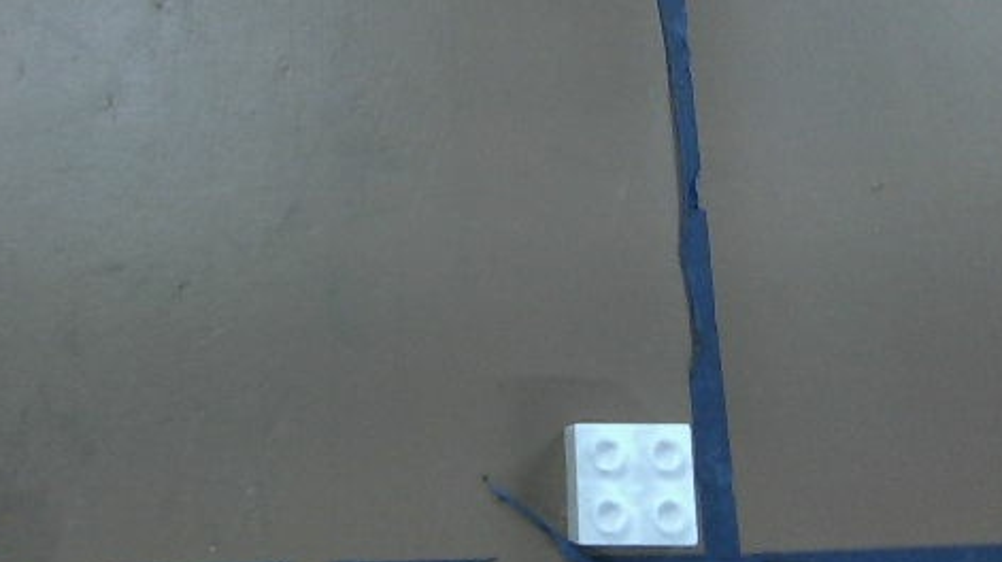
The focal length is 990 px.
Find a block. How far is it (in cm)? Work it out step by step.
Pixel: (632, 477)
Edge pixels: (569, 485), (694, 485)
Size in pixels = 694 − 569 = 125 px
True size ≈ 3.4 cm
Depth = focal length × true size ÷ size in pixels = 990 × 3.4 ÷ 125 = 26.9 cm
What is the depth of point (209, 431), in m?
0.30
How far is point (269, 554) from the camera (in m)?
0.29
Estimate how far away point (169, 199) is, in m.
0.31
